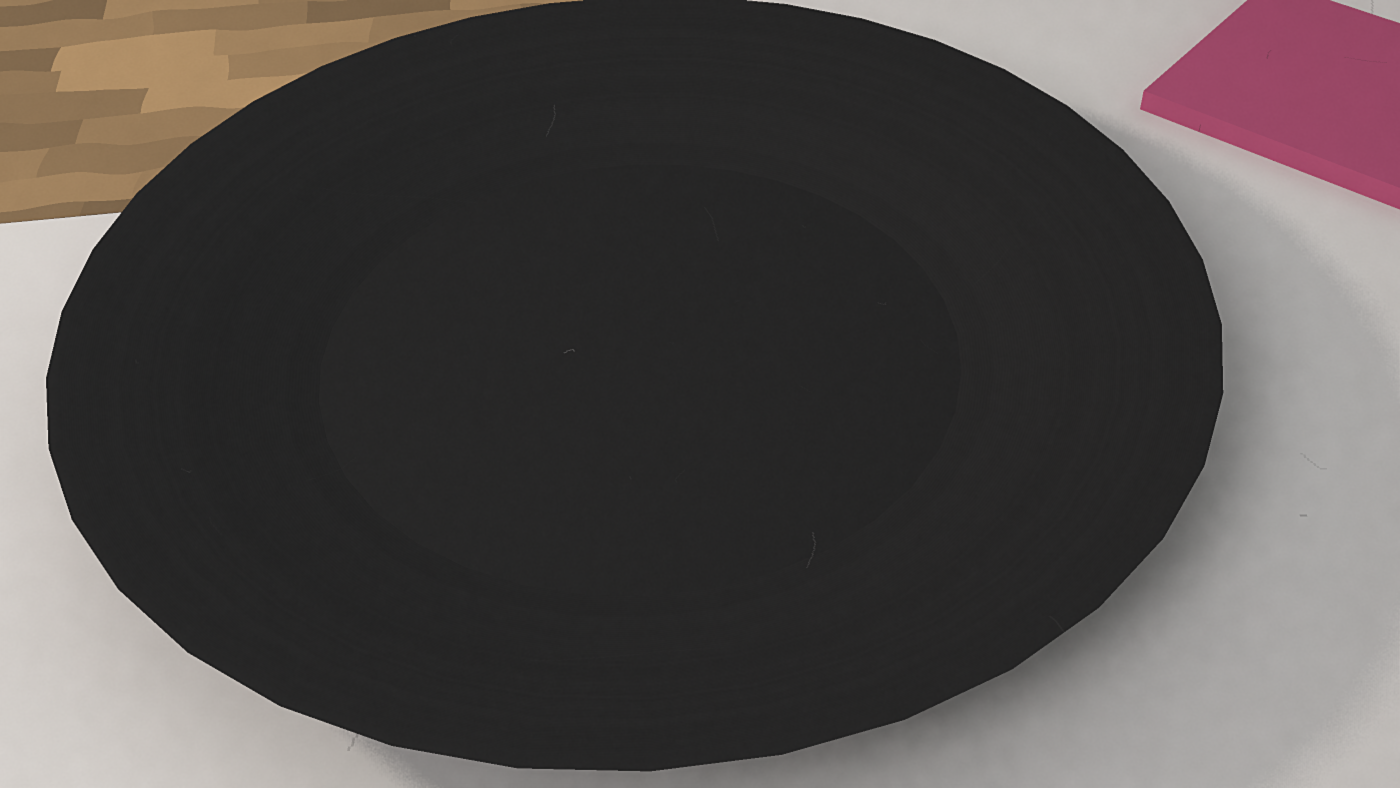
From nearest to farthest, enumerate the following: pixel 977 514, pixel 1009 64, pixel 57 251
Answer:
1. pixel 977 514
2. pixel 57 251
3. pixel 1009 64

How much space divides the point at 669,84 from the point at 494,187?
6.1 cm

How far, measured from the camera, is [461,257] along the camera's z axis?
0.428m

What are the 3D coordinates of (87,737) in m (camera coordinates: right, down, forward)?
(-0.122, 0.068, 0.325)

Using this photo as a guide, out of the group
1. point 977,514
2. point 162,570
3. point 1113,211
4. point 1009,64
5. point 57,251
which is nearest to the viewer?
point 162,570

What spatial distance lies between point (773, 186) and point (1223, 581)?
0.166 m

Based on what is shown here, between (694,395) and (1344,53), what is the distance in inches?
9.48

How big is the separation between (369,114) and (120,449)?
138 mm

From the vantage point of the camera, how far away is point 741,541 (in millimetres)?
353

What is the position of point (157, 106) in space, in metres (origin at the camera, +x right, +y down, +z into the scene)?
(-0.163, -0.086, 0.490)

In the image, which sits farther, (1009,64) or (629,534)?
(1009,64)

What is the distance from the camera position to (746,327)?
1.328ft

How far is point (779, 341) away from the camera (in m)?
0.401

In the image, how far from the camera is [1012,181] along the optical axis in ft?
1.405

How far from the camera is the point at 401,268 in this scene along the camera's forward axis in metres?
0.425

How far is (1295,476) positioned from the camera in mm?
370

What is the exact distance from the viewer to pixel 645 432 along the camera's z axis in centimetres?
37.8

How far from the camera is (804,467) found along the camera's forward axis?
0.369 metres

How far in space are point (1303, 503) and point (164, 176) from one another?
0.291 meters

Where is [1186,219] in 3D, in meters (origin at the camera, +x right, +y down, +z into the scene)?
(0.131, -0.047, 0.440)

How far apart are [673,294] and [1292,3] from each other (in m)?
0.234

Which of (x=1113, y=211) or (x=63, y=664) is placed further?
(x=1113, y=211)

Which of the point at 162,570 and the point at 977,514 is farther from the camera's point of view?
the point at 977,514
